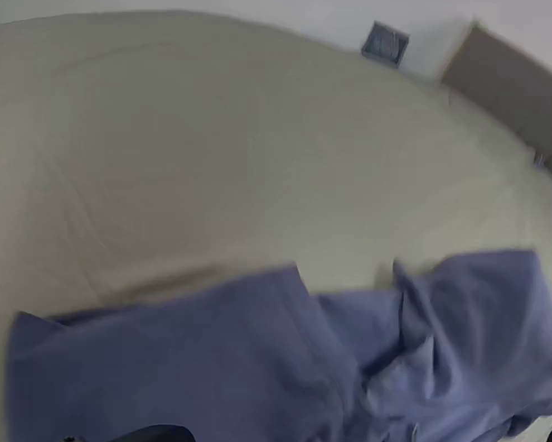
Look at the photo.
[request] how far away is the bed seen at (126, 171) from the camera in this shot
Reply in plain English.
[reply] Approximately 28.0 centimeters.
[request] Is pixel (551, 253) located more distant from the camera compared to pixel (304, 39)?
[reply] no
